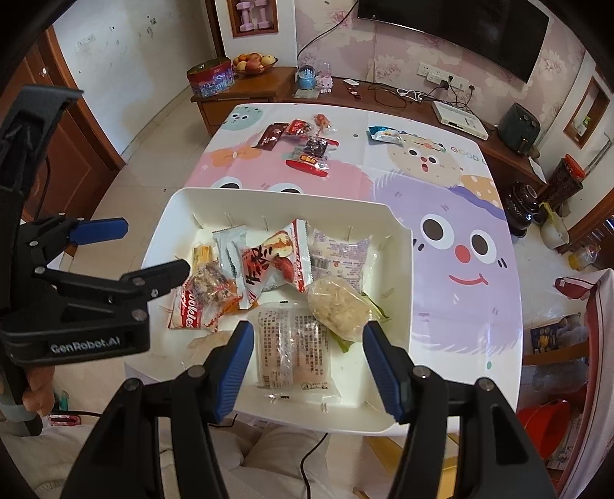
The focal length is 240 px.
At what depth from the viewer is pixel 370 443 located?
699 mm

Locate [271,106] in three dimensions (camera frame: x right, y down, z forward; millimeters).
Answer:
(-93, -402, 497)

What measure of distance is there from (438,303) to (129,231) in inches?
62.52

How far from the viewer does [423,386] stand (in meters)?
0.07

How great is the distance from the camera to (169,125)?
1.61 meters

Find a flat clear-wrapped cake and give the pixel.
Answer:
[293,352]

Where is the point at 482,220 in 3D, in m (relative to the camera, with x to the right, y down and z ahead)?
(0.334, -0.085, 0.353)

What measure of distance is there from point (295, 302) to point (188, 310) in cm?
14.7

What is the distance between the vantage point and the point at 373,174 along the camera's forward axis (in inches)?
15.40

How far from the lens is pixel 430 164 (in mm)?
405

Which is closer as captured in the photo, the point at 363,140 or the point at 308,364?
the point at 308,364

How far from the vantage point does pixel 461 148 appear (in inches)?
17.19

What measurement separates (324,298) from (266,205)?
5.56 inches

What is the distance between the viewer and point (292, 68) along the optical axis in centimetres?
99.9

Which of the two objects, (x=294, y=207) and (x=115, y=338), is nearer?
(x=115, y=338)

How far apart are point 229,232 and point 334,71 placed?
1.44 meters

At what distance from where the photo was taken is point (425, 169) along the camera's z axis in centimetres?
39.9

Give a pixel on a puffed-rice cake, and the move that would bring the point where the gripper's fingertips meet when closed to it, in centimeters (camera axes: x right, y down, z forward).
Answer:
(338, 311), offset (2.9, 1.1, 10.1)

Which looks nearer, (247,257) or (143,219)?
(247,257)
